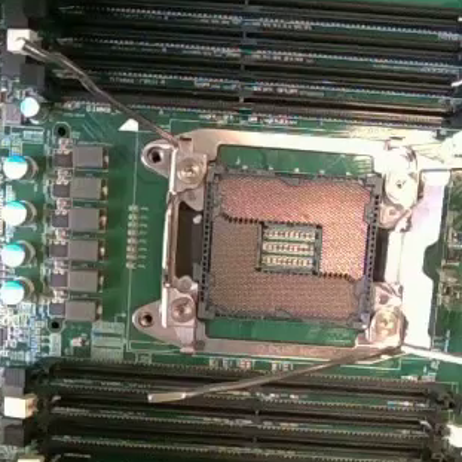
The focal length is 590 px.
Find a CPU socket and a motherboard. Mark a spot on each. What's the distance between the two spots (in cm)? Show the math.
CPU socket: pixel (318, 251), depth ≈ 20.2 cm
Motherboard: pixel (416, 181), depth ≈ 19.5 cm
Offset in the image plane ≈ 3.9 cm
Depth offset = 20.2 − 19.5 = 0.7 cm
Total distance = √(offset in the image plane² + depth offset²) = √(3.9² + 0.7²) = 4.0 cm
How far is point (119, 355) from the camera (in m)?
0.208
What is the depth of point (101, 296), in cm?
20.5
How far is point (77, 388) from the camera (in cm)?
20.7
